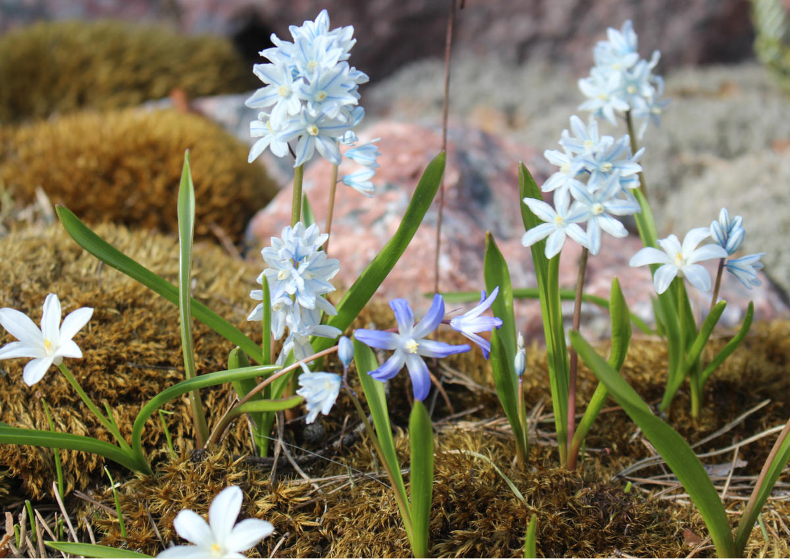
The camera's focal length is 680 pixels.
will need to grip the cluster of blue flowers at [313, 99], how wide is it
I'd put it at 4.3 centimeters.
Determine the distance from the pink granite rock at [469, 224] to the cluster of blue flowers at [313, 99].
About 29.0 centimeters, straight-line.
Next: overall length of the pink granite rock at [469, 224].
Maybe 39.1 centimeters.
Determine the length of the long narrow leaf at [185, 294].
It's 12.1 centimeters long.
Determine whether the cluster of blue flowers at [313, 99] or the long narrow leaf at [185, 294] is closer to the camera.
The nearer one is the cluster of blue flowers.
